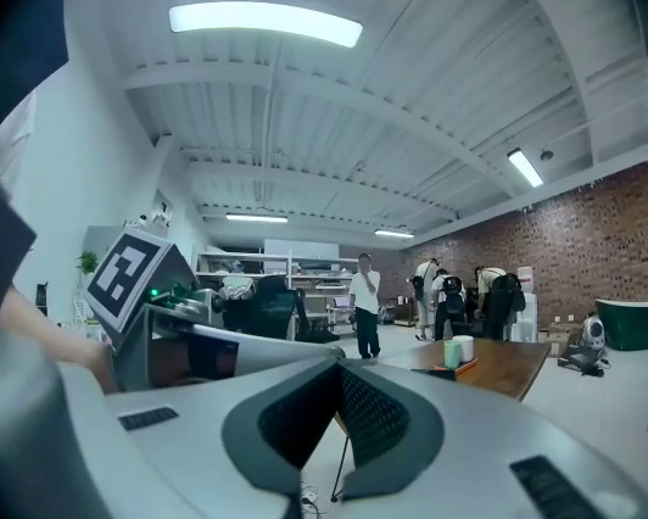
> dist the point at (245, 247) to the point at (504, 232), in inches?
235.6 inches
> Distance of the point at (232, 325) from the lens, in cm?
166.6 centimeters
